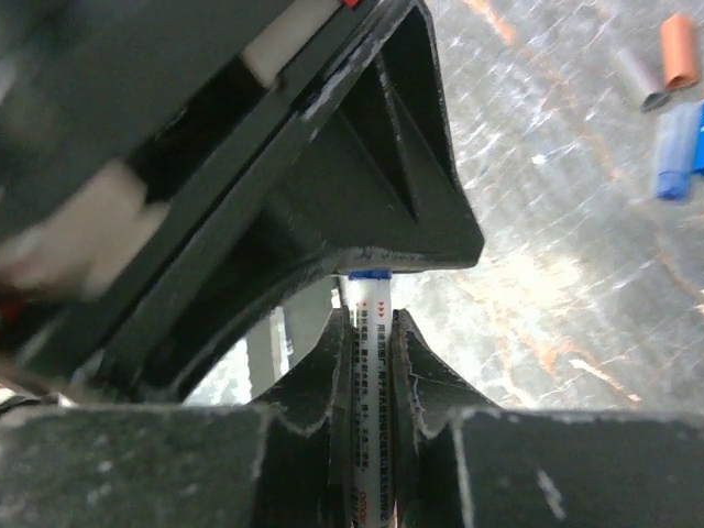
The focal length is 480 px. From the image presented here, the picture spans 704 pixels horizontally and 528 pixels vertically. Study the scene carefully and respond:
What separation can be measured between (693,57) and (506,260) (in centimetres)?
12.4

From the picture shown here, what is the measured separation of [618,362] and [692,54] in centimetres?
14.1

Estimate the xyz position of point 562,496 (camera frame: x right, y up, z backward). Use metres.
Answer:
(0.013, -0.015, -0.029)

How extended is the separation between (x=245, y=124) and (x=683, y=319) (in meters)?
0.20

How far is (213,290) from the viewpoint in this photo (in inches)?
3.11

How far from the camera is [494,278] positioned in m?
0.26

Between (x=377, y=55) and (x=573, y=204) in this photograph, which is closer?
(x=377, y=55)

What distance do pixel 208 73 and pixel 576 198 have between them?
0.21 metres

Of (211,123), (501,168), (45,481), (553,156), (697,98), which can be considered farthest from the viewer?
(501,168)

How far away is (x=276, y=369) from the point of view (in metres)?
0.38

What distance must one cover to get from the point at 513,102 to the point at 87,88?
0.828 ft

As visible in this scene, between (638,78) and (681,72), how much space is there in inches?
0.68

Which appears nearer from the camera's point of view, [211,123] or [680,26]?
[211,123]

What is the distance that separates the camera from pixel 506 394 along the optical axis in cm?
24.7

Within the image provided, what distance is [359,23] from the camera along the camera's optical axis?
84 mm

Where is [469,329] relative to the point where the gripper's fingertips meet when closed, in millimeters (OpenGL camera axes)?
(59, -20, -118)

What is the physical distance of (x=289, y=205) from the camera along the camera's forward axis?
0.09m

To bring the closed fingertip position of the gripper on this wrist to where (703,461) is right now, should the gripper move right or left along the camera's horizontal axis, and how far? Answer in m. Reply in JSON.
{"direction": "right", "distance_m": 0.016}

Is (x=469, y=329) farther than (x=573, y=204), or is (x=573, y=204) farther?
(x=469, y=329)

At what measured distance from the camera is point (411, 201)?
12.0 centimetres

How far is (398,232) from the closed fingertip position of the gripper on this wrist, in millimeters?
40

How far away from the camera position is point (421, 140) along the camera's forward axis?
11.9 cm

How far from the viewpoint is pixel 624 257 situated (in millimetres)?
214

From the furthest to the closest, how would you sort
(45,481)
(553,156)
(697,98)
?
(553,156)
(697,98)
(45,481)

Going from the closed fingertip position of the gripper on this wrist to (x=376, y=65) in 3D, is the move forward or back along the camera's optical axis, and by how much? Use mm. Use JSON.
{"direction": "back", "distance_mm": 49}

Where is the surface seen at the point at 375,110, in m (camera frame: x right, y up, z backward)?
(0.005, 0.034, -0.105)

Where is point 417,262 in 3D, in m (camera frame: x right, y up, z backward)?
(0.018, 0.000, -0.126)
